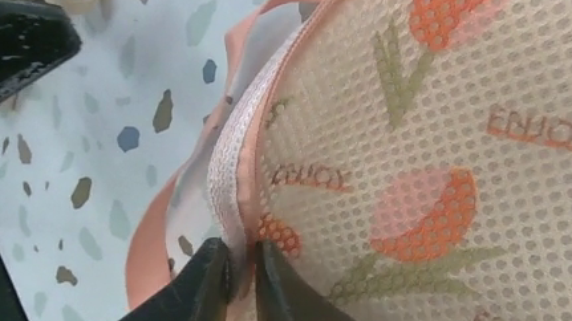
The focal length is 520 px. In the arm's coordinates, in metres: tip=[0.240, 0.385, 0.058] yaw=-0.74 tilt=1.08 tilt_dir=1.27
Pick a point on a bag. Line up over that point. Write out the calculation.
Bag: at (441, 142)
Going straight down, the gripper lands at: (239, 249)
Offset right in the image ~ 0.055 m
Offset up in the image ~ 0.027 m
Image right, in the arm's axes = (cos(yaw), sin(yaw)) = (cos(-0.74), sin(-0.74)) = (0.738, -0.674)
Image up, in the arm's axes = (-sin(yaw), cos(yaw)) = (0.674, 0.738)
Move = offset right * image right + offset up * image up = 0.055 * (0.738, -0.674) + 0.027 * (0.674, 0.738) = (0.059, -0.017) m
Target = tip + move = (0.240, 0.385) + (0.059, -0.017) = (0.299, 0.368) m
Length of the move = sqrt(0.059**2 + (-0.017)**2) = 0.061 m
Already lined up (within 0.02 m)? 0.061 >= 0.02, so no
